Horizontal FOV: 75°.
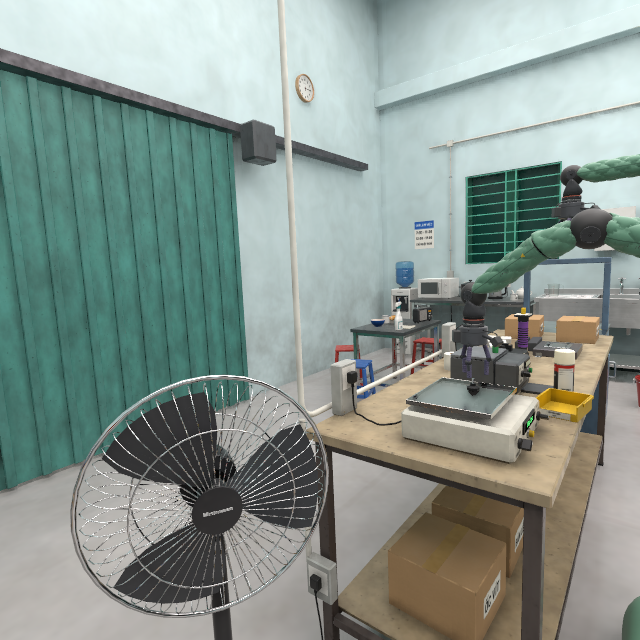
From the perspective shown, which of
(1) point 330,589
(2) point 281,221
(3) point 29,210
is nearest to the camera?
(1) point 330,589

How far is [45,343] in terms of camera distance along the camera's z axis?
284.0cm

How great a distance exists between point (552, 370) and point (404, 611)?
1.187 meters

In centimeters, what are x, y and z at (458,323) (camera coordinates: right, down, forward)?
(199.0, 5.0, 596.6)

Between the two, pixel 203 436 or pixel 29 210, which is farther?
pixel 29 210

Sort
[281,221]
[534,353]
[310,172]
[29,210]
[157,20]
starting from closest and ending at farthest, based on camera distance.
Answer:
[534,353], [29,210], [157,20], [281,221], [310,172]

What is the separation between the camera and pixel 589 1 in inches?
181.02

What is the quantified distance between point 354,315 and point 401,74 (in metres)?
3.553

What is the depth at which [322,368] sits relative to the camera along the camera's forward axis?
5460 mm

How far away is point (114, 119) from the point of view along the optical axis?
3135 millimetres

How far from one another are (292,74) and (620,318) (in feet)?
14.573

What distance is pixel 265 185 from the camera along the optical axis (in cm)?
450.0

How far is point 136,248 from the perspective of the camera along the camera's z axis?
129.53 inches

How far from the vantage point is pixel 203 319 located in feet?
12.643

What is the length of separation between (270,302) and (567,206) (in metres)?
3.455

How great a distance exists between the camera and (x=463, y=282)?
19.184 feet

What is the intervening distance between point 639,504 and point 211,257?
357.9 cm

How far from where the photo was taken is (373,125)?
618.2cm

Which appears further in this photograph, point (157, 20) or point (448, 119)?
point (448, 119)

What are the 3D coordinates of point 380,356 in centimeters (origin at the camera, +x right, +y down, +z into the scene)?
(89.5, 54.0, 614.6)

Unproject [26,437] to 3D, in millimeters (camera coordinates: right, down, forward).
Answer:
(-1962, 785, 2776)

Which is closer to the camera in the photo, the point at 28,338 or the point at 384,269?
the point at 28,338

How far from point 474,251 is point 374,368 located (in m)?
2.201
